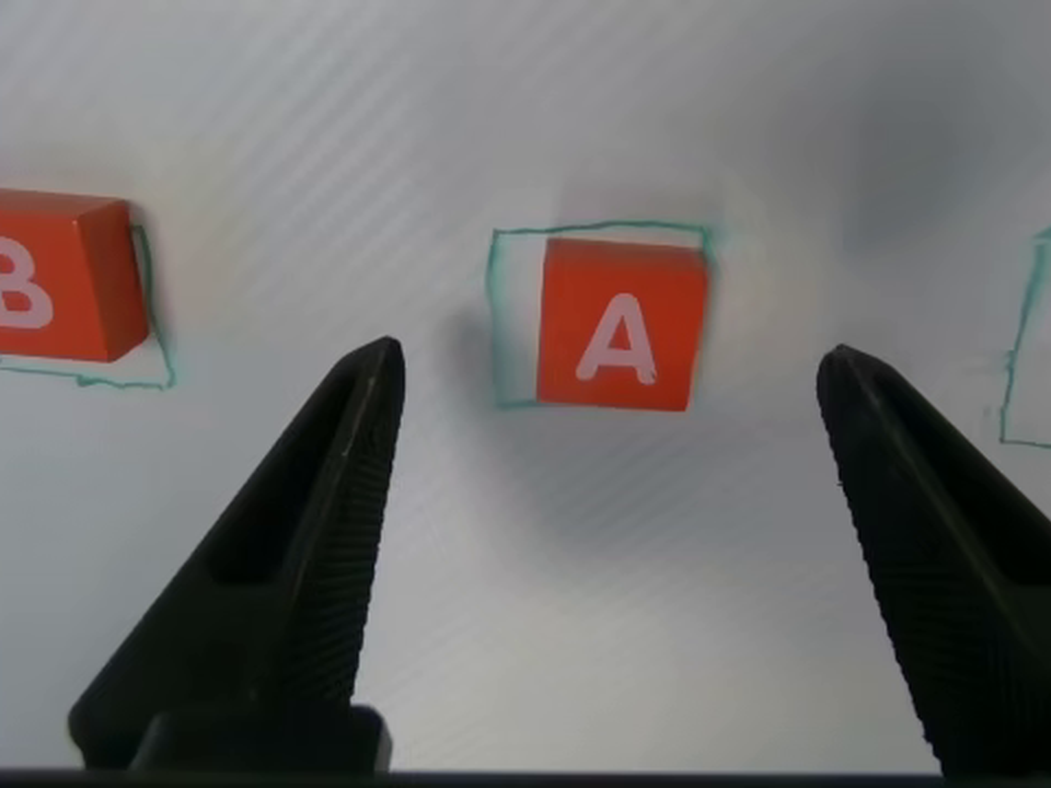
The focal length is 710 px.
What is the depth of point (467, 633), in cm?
18.6
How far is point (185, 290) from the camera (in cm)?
14.6
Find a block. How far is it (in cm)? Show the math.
Location: (29, 250)
Edge pixels: (32, 191), (32, 355)
Size in the image = 355 - 191 = 164 px
Physical size: about 3.1 cm
Depth = focal length * physical size / size in the image = 710 * 3.1 / 164 = 13.4 cm
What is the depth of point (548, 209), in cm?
13.7
